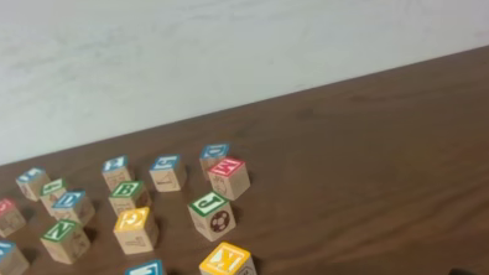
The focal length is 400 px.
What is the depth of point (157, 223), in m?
0.415
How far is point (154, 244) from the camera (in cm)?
38.3
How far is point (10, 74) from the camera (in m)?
0.581
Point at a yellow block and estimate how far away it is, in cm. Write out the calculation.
Location: (227, 259)
Endpoints: (212, 273), (237, 248)
Span in the image = √((237 − 212)² + (273 − 248)²) = 35 px
Real span ≈ 2.7 cm
Depth = focal length × real span / span in the image = 400 × 2.7 / 35 = 30.9 cm
